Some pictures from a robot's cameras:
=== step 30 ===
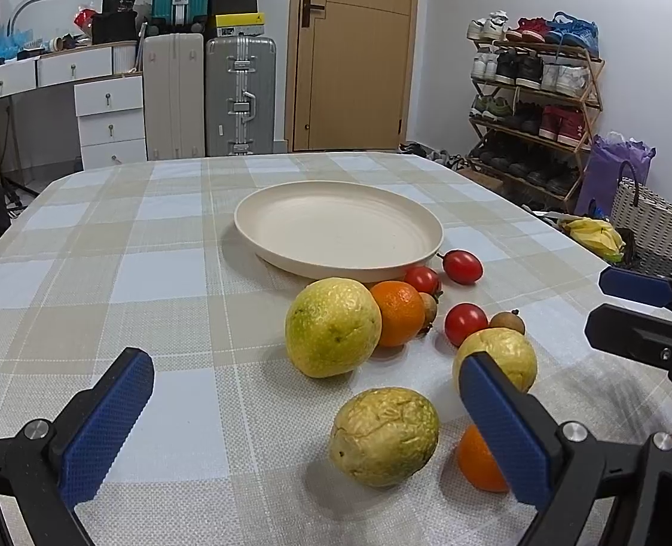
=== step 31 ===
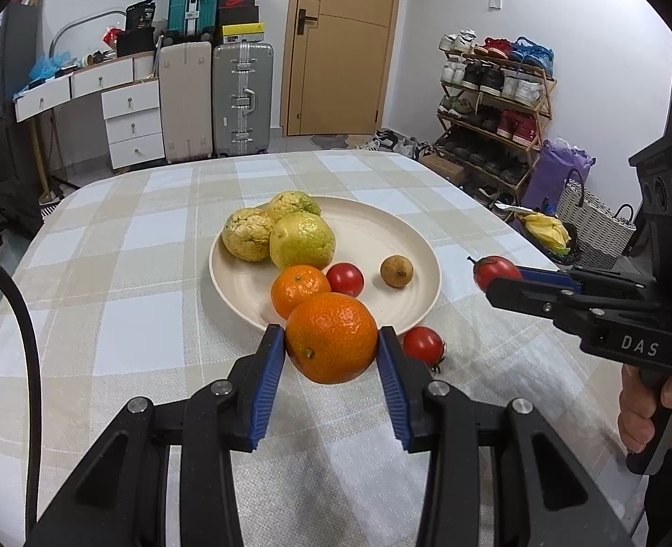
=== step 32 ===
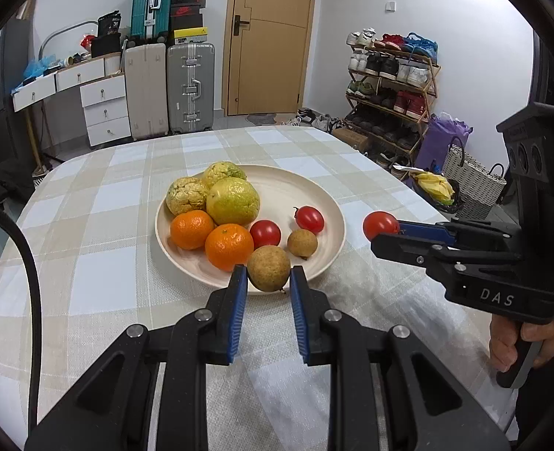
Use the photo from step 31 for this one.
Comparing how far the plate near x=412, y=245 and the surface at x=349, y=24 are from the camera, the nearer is the plate near x=412, y=245.
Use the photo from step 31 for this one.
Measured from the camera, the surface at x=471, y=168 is 179 cm away.
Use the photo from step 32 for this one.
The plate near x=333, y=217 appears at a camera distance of 31 cm.
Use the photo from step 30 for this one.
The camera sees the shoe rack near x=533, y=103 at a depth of 174 cm.
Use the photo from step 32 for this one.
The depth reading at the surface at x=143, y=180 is 36 cm.
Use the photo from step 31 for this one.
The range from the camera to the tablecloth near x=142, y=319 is 23 cm.
